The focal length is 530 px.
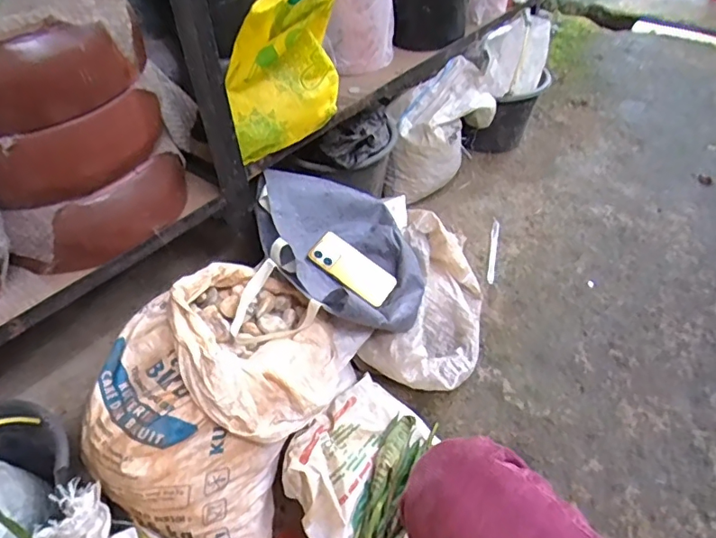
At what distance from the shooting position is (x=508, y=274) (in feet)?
3.89

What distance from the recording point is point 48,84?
2.249ft

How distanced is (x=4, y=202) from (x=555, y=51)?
1609 millimetres

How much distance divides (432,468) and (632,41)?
65.50 inches

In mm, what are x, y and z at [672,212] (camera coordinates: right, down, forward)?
(736, -132, 1230)

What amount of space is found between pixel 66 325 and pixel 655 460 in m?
1.17

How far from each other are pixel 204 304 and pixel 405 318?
0.35 meters

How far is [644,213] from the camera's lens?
1.26m

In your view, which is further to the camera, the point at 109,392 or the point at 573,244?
the point at 573,244

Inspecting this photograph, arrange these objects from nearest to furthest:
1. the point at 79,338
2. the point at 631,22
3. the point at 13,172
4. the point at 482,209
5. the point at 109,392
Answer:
the point at 13,172
the point at 109,392
the point at 79,338
the point at 482,209
the point at 631,22

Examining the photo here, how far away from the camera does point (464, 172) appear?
140.0 cm

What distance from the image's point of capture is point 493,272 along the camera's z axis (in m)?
1.20

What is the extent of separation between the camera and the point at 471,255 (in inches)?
48.31

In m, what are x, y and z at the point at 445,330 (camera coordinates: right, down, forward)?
(0.175, 0.123, 1.043)

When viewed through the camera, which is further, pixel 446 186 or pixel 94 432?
pixel 446 186

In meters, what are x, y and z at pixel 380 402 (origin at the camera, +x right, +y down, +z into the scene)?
(0.039, 0.235, 0.930)

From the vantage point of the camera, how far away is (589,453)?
2.888 ft

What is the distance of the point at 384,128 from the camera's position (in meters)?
1.22

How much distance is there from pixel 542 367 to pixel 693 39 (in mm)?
1176

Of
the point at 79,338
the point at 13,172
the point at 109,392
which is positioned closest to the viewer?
the point at 13,172

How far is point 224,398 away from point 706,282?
39.34 inches

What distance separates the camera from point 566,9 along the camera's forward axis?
6.156 feet

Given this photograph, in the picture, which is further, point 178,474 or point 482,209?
point 482,209
